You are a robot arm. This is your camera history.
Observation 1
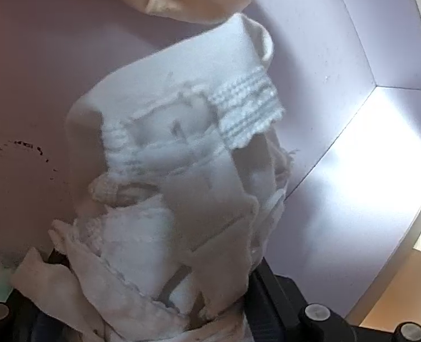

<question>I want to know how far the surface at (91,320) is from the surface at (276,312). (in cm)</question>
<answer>4.8 centimetres</answer>
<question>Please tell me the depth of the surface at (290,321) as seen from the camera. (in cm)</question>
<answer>8.0 centimetres</answer>
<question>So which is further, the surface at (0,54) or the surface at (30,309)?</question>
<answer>the surface at (0,54)</answer>
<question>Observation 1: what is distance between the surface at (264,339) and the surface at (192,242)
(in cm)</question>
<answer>3.5 centimetres</answer>
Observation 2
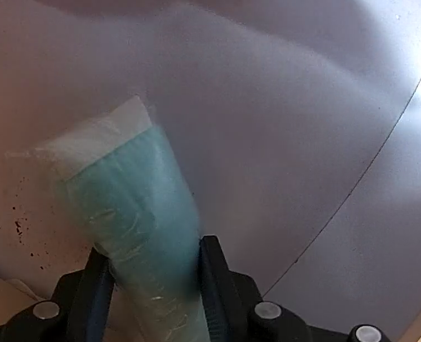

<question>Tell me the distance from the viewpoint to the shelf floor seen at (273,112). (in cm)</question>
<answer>17.6 centimetres</answer>
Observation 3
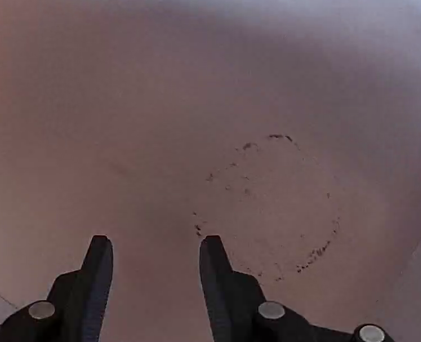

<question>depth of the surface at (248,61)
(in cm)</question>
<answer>14.4 centimetres</answer>
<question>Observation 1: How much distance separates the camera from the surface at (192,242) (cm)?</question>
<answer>8.0 centimetres</answer>
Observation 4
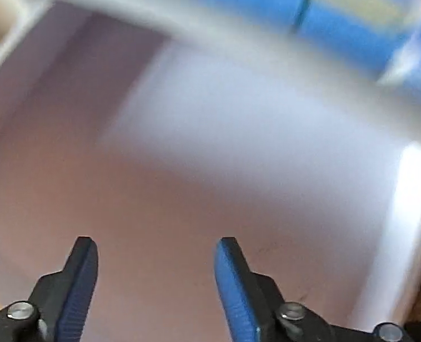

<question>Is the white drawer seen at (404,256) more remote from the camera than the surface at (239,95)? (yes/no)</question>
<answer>no</answer>
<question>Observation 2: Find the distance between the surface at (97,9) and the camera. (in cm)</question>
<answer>14.1 centimetres</answer>
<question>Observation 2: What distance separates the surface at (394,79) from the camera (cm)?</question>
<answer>19.6 centimetres</answer>
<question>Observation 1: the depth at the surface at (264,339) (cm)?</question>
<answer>8.4 centimetres</answer>
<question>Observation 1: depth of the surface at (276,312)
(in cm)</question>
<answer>8.3 centimetres</answer>
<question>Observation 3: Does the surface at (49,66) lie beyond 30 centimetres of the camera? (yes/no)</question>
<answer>no</answer>
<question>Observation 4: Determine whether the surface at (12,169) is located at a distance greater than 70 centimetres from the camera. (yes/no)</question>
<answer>no</answer>
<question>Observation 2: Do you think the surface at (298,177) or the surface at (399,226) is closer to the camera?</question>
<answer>the surface at (298,177)</answer>
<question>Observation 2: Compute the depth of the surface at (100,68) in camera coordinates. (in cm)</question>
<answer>14.8 centimetres</answer>
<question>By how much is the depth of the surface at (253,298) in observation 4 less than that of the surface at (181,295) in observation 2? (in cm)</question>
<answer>2.7 centimetres</answer>
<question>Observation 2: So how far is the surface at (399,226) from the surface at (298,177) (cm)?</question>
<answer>10.1 centimetres</answer>
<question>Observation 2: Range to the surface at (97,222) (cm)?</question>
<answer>9.7 centimetres</answer>
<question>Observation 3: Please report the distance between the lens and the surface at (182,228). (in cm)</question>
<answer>15.5 centimetres</answer>
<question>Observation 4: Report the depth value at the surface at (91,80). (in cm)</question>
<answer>35.6 centimetres</answer>
